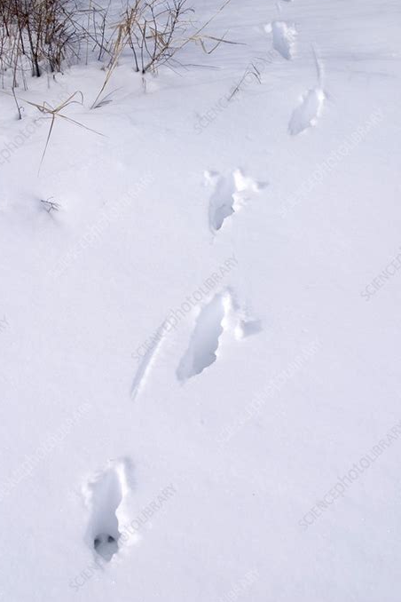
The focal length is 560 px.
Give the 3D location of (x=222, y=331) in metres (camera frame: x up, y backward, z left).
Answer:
(-0.10, -1.83, -0.07)

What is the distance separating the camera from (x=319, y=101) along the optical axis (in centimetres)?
251

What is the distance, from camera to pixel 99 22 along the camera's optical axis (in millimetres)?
2819

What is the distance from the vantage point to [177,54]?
2.71 m

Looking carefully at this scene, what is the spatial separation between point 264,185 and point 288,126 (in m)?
0.38

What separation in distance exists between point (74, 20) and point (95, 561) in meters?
2.47

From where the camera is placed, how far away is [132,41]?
2752mm

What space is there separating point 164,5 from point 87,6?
1.33 ft

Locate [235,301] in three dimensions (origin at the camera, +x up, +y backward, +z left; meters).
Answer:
(0.00, -1.86, -0.12)

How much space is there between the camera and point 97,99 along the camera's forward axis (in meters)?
2.41

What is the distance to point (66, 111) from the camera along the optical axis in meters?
2.37

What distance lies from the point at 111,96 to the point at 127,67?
9.4 inches

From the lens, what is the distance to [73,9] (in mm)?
2709

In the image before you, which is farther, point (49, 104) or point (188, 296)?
point (49, 104)

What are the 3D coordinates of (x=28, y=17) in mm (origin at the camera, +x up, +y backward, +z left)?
(1216, -2400, 736)

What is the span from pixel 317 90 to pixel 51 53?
47.9 inches

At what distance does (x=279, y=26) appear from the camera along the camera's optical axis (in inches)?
115

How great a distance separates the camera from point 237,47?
276 cm

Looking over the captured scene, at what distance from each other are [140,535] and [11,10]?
88.6 inches
